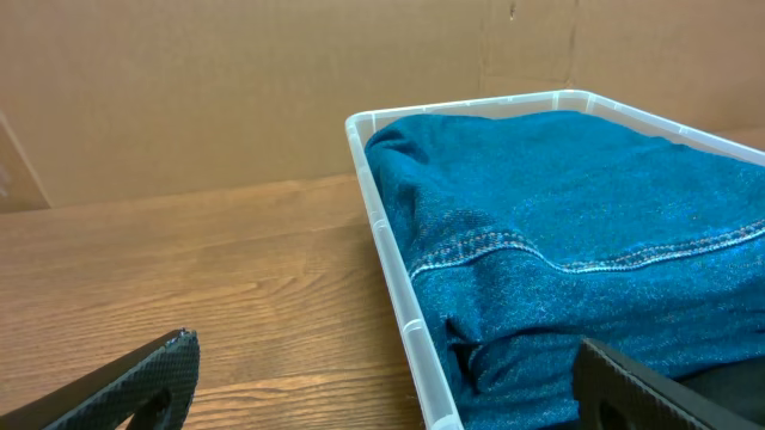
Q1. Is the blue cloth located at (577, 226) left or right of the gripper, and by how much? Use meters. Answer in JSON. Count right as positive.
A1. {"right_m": 0.113}

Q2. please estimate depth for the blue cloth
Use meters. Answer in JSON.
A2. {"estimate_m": 0.224}

